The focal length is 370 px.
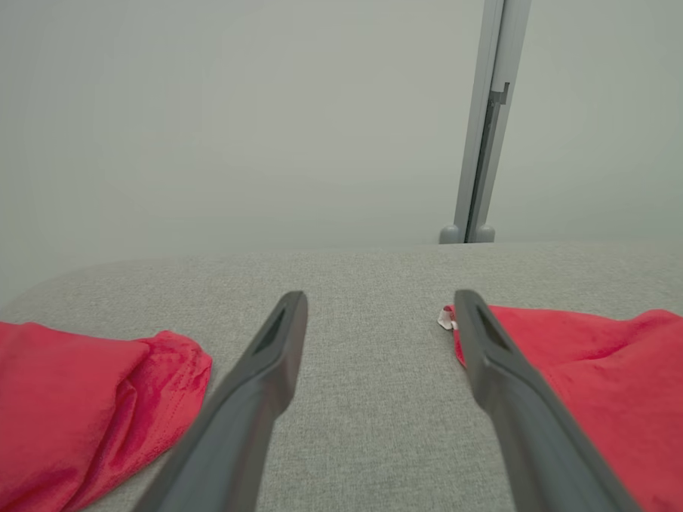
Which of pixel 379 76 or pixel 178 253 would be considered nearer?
pixel 379 76

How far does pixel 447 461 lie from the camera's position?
18.3 centimetres

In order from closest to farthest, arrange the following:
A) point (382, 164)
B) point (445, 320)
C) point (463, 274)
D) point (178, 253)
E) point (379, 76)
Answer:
point (445, 320), point (463, 274), point (379, 76), point (382, 164), point (178, 253)

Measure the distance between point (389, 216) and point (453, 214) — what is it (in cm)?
13.0

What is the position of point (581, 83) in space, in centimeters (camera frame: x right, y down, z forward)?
(41.4, -30.2, 60.0)

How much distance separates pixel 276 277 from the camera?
36.5 cm

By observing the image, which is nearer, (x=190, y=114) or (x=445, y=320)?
(x=445, y=320)

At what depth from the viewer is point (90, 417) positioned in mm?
188

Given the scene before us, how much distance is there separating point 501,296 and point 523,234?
519 mm

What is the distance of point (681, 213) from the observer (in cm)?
71.8

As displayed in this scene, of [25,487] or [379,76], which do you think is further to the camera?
[379,76]

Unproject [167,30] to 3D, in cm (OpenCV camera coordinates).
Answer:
(-25.2, -33.0, 58.1)

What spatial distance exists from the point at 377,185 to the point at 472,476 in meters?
0.58

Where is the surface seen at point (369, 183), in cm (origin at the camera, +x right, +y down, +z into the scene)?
(5.3, -13.5, 69.9)

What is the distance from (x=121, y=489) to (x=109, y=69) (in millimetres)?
627

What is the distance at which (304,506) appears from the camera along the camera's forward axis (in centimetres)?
17.2

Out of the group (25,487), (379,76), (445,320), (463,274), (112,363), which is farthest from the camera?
(379,76)

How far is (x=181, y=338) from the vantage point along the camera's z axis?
253mm

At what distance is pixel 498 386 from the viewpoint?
0.234 feet

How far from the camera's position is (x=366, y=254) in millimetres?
403

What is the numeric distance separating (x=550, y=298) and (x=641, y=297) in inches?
3.38

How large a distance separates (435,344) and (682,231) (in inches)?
33.38

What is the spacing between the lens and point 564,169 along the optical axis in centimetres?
67.8
